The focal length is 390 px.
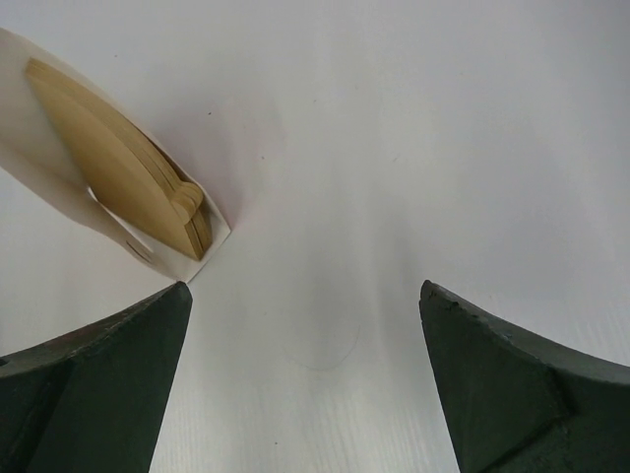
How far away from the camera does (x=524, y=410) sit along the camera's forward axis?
3.10 inches

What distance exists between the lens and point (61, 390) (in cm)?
7.1

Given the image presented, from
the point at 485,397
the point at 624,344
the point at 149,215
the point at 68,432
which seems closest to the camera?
the point at 68,432

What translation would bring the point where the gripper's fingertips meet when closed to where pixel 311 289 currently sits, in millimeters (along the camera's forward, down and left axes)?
(115, 14, -1)

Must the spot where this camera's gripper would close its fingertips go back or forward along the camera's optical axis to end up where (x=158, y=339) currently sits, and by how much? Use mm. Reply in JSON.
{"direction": "back", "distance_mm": 31}

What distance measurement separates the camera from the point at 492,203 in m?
0.250

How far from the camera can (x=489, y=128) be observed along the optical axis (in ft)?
0.864

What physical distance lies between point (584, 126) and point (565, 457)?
0.251 meters

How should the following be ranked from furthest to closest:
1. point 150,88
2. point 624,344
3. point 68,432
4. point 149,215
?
point 150,88
point 149,215
point 624,344
point 68,432

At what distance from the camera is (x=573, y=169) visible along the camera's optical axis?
0.244m

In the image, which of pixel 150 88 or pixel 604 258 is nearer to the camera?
pixel 604 258

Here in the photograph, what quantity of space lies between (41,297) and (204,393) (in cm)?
16.8

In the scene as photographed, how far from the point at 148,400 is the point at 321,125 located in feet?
0.765

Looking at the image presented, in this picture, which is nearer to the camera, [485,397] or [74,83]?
[485,397]

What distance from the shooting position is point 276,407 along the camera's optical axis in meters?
0.250

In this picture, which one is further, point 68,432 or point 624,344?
point 624,344

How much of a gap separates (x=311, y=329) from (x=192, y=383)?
9.3 centimetres

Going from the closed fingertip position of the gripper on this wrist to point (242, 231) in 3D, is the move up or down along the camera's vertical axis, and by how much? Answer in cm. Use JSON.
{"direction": "up", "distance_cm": 2.7}

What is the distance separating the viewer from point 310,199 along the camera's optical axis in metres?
0.280

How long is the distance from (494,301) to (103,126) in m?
0.260

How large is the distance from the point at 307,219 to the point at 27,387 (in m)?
0.222

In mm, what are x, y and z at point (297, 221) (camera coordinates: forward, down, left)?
(279, -13, 12)

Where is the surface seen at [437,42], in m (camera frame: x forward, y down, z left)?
(0.289, -0.149, -0.093)

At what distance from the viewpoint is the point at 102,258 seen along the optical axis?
12.19 inches

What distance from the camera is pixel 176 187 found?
248 millimetres

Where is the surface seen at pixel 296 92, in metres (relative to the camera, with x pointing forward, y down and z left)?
(0.307, -0.118, 0.014)

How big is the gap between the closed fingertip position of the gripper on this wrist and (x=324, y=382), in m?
0.121
